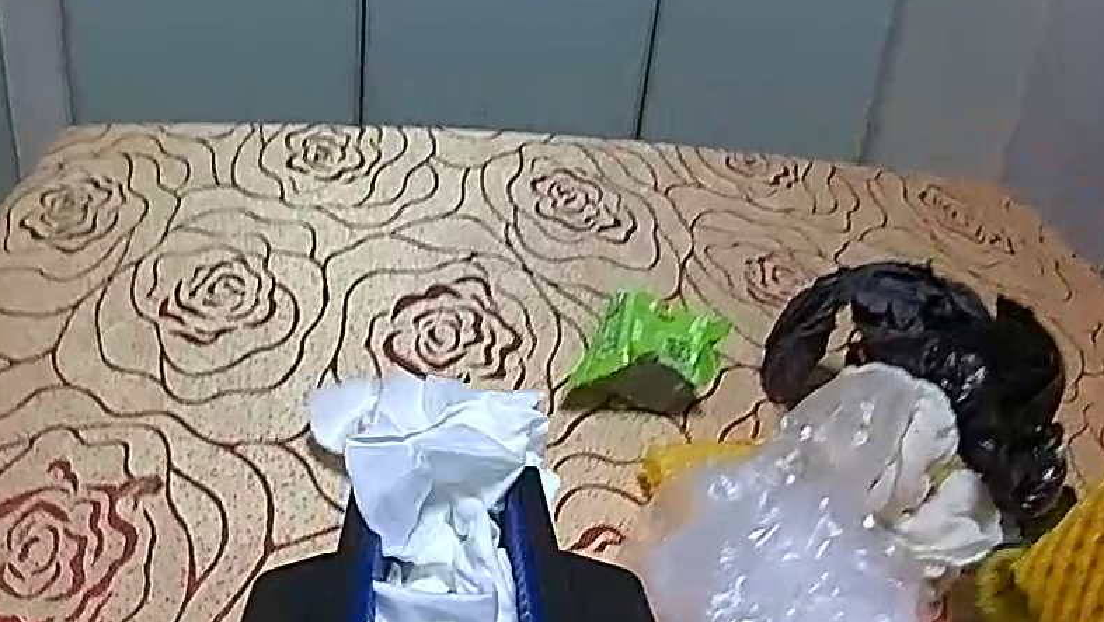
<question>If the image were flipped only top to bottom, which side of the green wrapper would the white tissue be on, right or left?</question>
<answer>Left.</answer>
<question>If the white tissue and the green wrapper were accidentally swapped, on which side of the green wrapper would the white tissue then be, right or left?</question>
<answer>Right.</answer>
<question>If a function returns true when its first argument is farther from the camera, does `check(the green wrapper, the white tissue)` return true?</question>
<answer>Yes.</answer>
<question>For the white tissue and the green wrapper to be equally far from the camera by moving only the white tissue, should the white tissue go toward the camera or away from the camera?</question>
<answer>Away from the camera.</answer>
